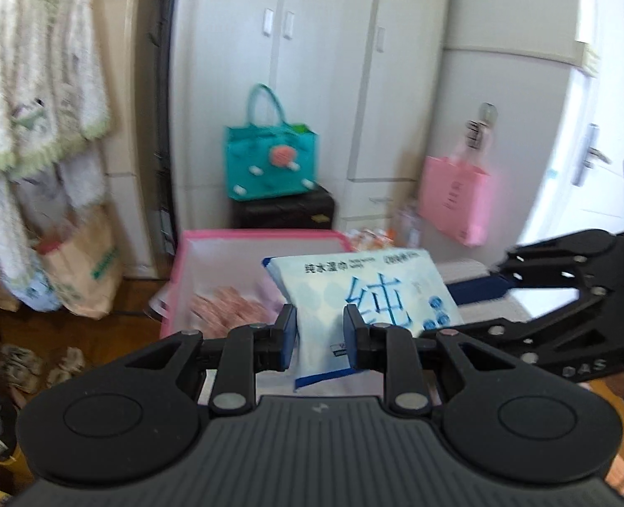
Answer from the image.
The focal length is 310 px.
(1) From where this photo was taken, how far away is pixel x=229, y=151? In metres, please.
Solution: Around 0.856 m.
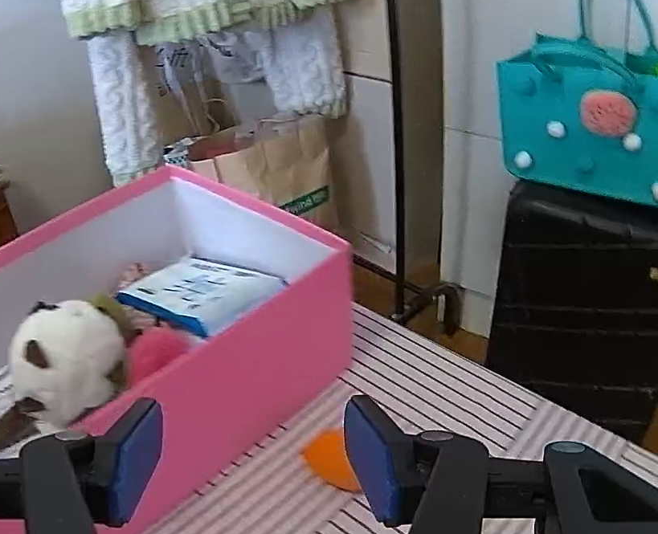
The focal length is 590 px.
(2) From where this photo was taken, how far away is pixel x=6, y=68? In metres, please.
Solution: Around 1.390 m.
